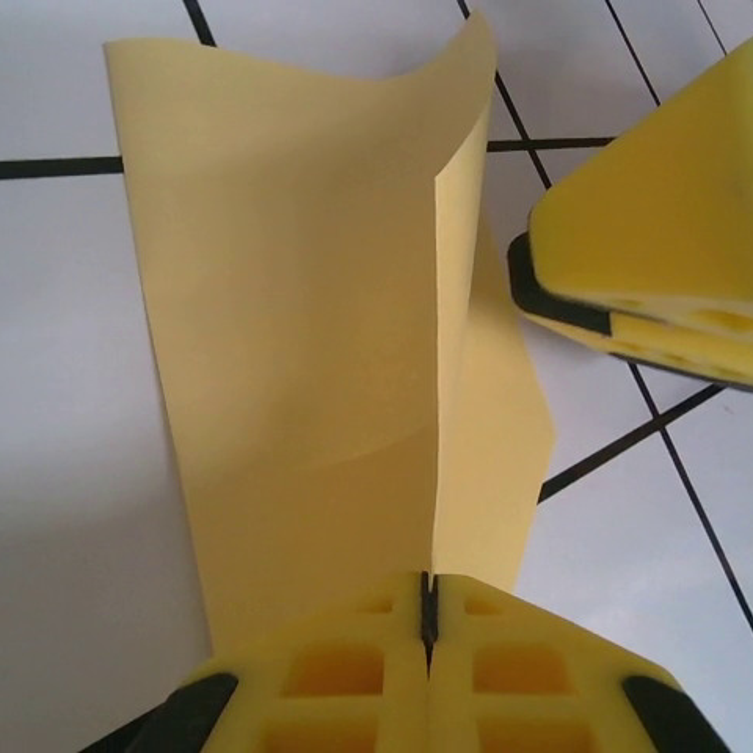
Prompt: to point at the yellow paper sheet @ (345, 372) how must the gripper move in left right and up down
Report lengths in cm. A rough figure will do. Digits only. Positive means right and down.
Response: [-2, -1]

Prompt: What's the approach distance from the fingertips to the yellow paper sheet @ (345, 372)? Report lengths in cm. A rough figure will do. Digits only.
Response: 6

